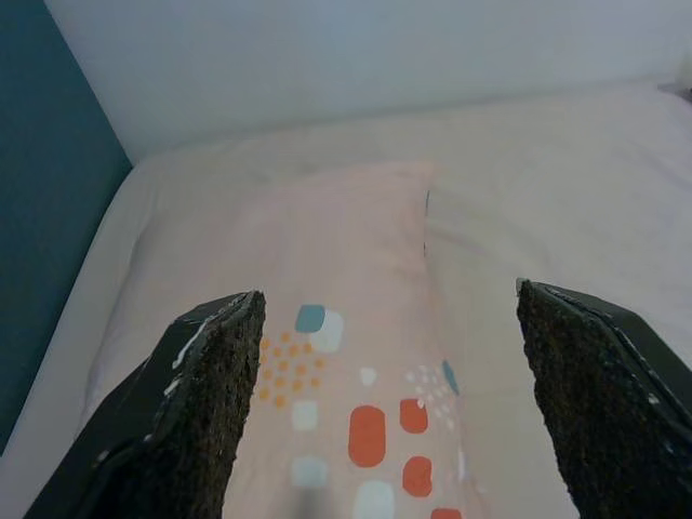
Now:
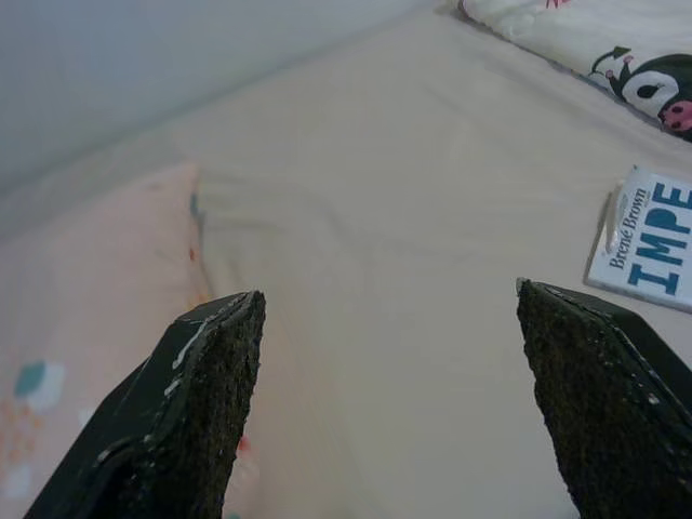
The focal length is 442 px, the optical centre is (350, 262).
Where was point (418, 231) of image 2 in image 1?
[644, 298]
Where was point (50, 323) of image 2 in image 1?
[320, 271]
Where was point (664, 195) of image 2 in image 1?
out of view
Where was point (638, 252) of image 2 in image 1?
out of view
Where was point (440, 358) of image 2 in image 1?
hidden
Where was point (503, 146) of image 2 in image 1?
out of view
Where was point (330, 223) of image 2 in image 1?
[541, 260]
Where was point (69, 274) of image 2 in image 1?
[331, 230]
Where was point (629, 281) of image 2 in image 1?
out of view
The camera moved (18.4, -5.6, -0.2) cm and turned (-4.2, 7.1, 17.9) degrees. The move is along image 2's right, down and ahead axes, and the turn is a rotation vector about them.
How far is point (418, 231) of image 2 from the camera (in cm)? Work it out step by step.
Match in image 1: (644, 298)
Lens distortion: small
With the camera's turn undone = (644, 298) rotated by (4.2, -7.1, -17.9) degrees = (565, 187)
Shift in x = 565 - 418 = 147 px
Pixels from centre = 565 - 350 = 215 px
Depth = (focal length × move right - pixels from centre × move ahead) / shift = (442 × 18.4 - 215 × (-0.2)) / 147 = (8132.8 - (-43)) / 147 = 8175.8 / 147 = 55.6 cm
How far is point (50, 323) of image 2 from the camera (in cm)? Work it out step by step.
Match in image 1: (320, 271)
Lens distortion: small
With the camera's turn undone = (320, 271) rotated by (4.2, -7.1, -17.9) degrees = (264, 256)
Shift in x = 264 - 50 = 214 px
Pixels from centre = 264 - 350 = -86 px
Depth = (focal length × move right - pixels from centre × move ahead) / shift = (442 × 18.4 - (-86) × (-0.2)) / 214 = (8132.8 - 17.2) / 214 = 8115.6 / 214 = 37.9 cm
